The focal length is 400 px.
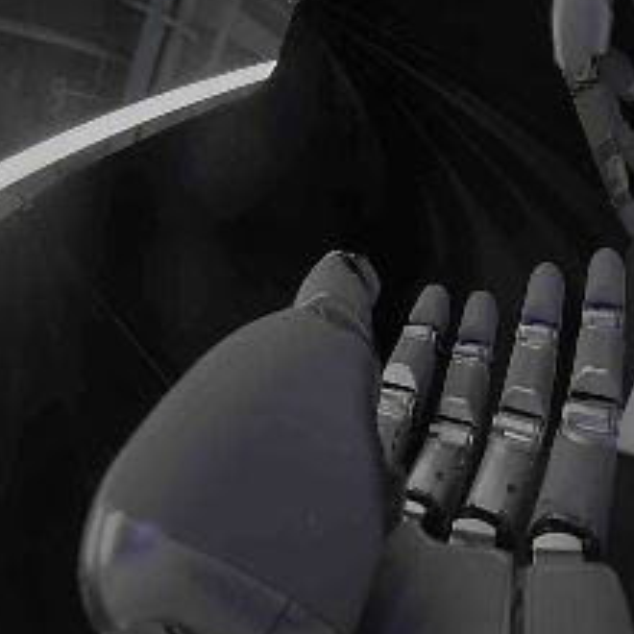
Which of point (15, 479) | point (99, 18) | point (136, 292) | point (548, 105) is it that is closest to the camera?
point (15, 479)

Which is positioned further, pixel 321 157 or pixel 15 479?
pixel 321 157

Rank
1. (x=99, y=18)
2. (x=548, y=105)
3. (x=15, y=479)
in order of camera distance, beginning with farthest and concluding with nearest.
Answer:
(x=99, y=18) → (x=548, y=105) → (x=15, y=479)

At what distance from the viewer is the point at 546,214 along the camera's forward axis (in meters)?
1.050

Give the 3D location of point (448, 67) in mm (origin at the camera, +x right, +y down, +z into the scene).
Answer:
(437, -650, 1155)

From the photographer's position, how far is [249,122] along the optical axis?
4.052ft

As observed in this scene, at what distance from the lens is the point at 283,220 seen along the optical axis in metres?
1.021

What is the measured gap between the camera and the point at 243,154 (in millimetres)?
1125

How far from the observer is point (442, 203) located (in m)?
1.131

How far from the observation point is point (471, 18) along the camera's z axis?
1096 millimetres

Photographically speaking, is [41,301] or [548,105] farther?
[548,105]

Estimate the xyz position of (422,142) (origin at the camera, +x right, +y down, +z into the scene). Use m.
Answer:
(0.333, -0.434, 1.167)

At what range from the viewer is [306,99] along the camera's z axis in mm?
1304

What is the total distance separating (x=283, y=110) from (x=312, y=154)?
0.208 meters

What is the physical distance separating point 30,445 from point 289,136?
1038 millimetres

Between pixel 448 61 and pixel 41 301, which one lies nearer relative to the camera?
pixel 41 301

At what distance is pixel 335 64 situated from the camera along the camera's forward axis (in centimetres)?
128.7

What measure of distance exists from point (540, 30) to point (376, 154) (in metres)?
0.641

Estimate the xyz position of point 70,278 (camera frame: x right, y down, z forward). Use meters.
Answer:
(-0.489, -0.055, 0.692)

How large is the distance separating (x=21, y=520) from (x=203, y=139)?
927 millimetres

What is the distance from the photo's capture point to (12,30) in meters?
1.392

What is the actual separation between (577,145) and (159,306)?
1.222 meters

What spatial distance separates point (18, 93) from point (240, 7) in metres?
1.685
